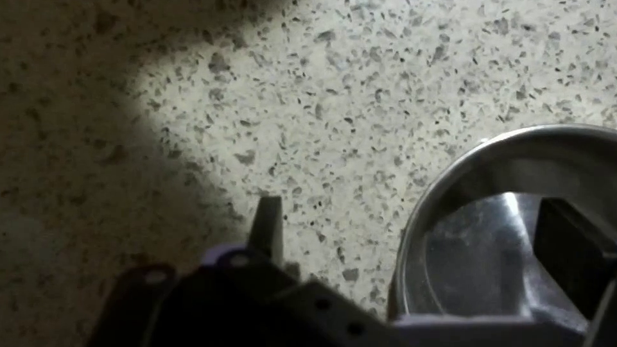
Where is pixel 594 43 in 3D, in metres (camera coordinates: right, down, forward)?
(0.116, -0.053, 0.187)

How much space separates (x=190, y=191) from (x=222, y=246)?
30mm

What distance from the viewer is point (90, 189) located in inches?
8.93

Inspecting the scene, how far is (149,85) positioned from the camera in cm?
21.8

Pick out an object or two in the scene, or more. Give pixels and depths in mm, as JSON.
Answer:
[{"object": "bowl", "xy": [477, 251], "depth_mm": 199}]

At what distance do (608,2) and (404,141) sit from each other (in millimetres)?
98

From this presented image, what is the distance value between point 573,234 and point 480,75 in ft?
0.276

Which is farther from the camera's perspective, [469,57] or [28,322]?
[28,322]

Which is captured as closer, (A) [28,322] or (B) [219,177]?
(B) [219,177]

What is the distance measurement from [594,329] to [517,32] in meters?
0.143

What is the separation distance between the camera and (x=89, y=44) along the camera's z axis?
0.723 ft

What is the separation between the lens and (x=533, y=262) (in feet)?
0.642

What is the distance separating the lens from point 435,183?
18.7 centimetres

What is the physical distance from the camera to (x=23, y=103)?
0.228 m

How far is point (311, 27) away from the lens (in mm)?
204

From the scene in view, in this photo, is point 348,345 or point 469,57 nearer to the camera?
point 348,345

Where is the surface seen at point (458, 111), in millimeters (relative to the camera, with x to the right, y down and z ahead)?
(63, -26, 198)

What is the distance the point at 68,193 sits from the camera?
22.9 centimetres
